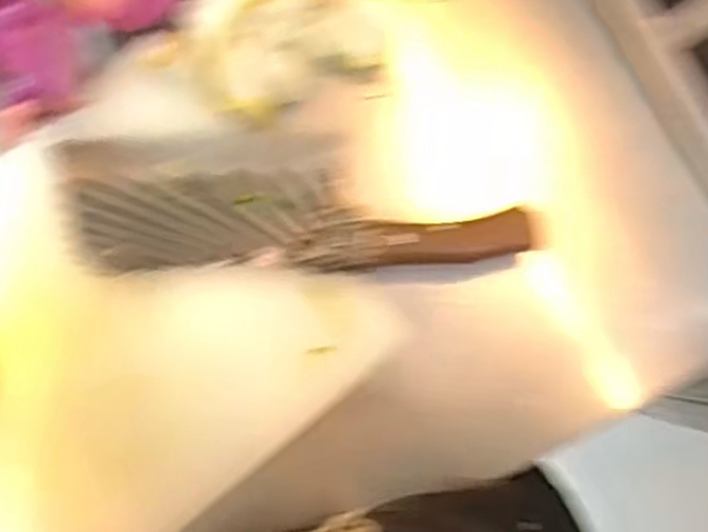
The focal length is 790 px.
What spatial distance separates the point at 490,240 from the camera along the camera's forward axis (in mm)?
492

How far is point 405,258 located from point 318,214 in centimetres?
6.2

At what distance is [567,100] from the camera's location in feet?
2.119

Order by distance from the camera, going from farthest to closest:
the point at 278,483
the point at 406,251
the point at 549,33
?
1. the point at 549,33
2. the point at 278,483
3. the point at 406,251

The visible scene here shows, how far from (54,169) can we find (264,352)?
0.184 m

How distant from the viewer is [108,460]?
49.6 cm

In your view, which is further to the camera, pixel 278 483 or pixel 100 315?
pixel 278 483

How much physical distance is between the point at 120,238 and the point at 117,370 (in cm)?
8.5

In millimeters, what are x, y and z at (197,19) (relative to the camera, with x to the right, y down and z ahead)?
(-102, -160, 506)

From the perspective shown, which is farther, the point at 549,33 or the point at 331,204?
the point at 549,33

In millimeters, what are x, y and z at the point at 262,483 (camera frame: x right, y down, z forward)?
(-67, 158, 565)

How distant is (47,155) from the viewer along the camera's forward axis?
19.77 inches

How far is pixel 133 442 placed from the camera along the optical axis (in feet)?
1.622

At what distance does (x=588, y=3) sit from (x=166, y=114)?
1.073ft

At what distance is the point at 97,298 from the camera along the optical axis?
19.48 inches

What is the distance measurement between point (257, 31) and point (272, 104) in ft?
0.150

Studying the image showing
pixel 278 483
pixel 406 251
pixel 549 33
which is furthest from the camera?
pixel 549 33

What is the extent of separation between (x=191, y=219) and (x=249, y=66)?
0.337 ft

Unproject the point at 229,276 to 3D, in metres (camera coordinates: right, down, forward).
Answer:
(-0.079, 0.007, 0.493)

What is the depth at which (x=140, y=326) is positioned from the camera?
49.3 centimetres

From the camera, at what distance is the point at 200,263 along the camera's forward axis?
0.495m

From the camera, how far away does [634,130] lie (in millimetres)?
616

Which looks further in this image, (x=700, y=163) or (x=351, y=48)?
(x=700, y=163)
